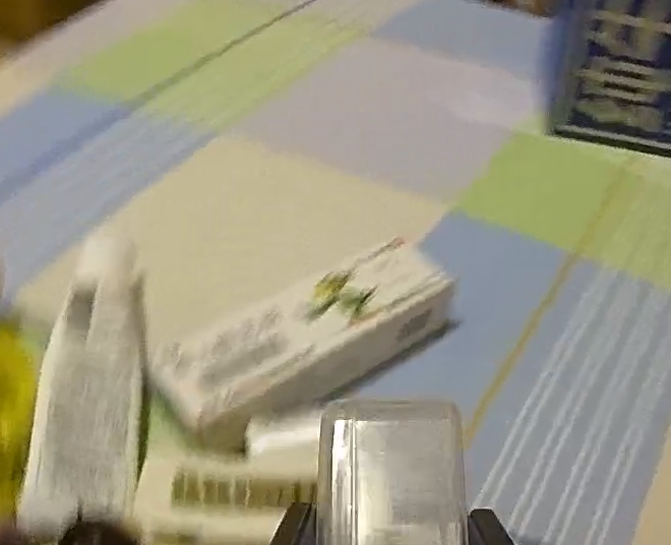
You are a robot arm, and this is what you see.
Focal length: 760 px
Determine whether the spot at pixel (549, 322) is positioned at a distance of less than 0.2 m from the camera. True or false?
false
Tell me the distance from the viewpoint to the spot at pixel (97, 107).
0.469 m
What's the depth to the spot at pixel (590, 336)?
0.332 m
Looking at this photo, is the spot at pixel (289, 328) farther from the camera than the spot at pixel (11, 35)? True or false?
false
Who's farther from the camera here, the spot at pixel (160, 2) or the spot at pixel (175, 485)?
the spot at pixel (160, 2)
